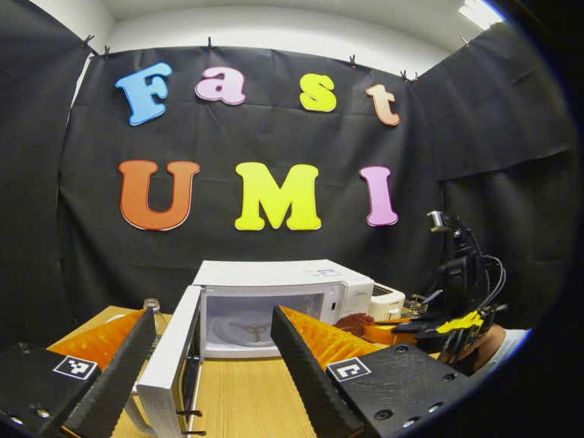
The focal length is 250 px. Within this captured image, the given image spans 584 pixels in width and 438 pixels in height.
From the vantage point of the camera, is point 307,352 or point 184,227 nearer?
point 307,352

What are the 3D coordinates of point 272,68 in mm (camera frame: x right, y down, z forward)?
(-34, -771, 919)

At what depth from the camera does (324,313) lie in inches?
19.72

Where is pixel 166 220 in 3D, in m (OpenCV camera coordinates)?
(-0.420, 0.012, 0.742)

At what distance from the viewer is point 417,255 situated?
40.16 inches

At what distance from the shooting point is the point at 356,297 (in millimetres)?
489

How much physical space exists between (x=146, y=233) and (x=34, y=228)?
0.407 meters

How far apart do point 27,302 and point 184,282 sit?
1.917 feet

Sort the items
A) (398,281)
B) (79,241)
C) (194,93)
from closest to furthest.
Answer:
(79,241)
(194,93)
(398,281)

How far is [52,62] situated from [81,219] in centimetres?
72.1

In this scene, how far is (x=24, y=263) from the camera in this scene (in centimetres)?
39.3

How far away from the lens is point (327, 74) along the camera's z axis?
100.6 cm

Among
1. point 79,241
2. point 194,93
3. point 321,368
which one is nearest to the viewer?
point 321,368

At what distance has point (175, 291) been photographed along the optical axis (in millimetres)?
743

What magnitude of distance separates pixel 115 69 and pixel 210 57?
44.1 cm

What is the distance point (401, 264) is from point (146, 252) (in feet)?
3.398

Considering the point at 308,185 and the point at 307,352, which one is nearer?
the point at 307,352

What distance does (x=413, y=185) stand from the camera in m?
1.038

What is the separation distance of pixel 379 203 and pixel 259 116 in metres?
0.639

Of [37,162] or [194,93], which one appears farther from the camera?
[194,93]

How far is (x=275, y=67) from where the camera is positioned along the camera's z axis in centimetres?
92.3

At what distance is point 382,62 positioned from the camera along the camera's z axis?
1125 mm

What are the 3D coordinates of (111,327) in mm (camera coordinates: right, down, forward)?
(-89, 70, 91)
